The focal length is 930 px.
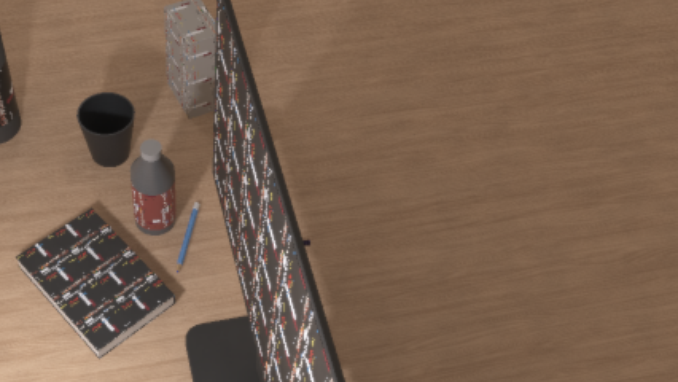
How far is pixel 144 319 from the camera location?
1.309 metres

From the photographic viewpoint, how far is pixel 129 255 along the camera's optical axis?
1358 millimetres

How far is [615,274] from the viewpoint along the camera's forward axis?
148.0 centimetres

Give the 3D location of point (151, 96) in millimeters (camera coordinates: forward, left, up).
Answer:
(1580, 323, 163)

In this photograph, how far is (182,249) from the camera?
54.98 inches

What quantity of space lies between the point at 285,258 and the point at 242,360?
425mm

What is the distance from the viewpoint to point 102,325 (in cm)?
128.5

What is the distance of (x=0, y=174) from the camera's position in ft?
4.742

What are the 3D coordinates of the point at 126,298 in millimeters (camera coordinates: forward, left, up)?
(1315, 307, -155)

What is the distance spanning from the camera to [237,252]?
1.231 m

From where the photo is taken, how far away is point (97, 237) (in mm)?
1369
